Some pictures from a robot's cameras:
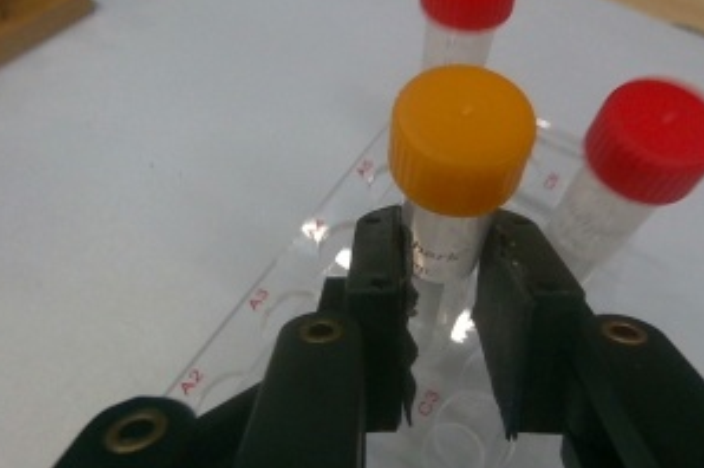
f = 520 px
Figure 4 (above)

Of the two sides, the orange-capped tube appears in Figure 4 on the right.
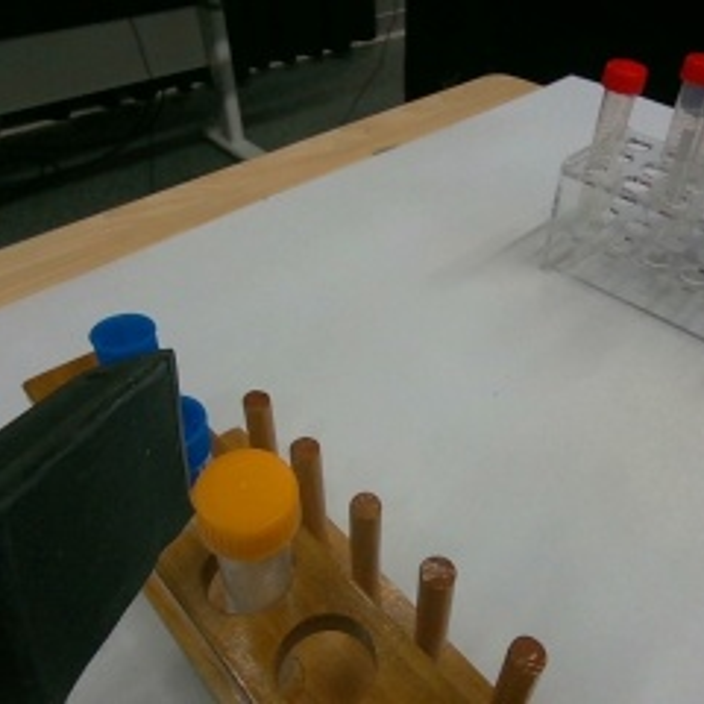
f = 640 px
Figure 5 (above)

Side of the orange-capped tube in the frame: left.
